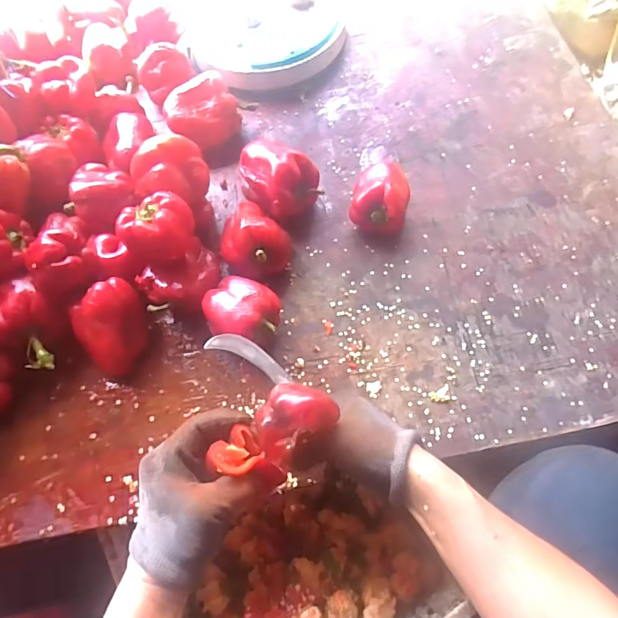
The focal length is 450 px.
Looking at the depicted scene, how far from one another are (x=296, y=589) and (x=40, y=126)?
671mm

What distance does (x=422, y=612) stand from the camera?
1.744 feet

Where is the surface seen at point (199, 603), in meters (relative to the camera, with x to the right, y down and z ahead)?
(-0.146, 0.393, 0.598)

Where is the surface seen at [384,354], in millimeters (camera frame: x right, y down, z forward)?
(87, 53, 518)

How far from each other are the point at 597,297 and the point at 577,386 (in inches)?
4.62

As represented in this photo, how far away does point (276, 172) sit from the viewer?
532 mm

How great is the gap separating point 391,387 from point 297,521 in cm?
26.9

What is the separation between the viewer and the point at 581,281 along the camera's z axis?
0.540m

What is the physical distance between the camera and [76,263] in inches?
19.16

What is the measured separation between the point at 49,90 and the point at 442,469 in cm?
64.8

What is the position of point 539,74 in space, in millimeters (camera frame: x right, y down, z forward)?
(347, -351, 686)

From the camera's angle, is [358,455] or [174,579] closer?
[174,579]

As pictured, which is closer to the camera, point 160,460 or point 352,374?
point 160,460

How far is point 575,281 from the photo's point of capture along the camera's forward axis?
540 millimetres

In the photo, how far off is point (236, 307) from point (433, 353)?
0.228 metres

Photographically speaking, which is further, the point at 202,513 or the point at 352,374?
the point at 352,374

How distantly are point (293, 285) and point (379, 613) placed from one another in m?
0.411

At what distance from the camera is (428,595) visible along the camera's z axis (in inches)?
22.10

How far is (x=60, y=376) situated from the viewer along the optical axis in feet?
1.735

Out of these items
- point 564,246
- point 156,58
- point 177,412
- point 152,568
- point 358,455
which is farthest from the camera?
point 156,58

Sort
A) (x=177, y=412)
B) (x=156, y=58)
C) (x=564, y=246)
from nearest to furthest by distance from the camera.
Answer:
(x=177, y=412) → (x=564, y=246) → (x=156, y=58)

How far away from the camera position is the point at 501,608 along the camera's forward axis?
12.52 inches

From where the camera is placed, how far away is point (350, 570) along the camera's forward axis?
0.593 metres
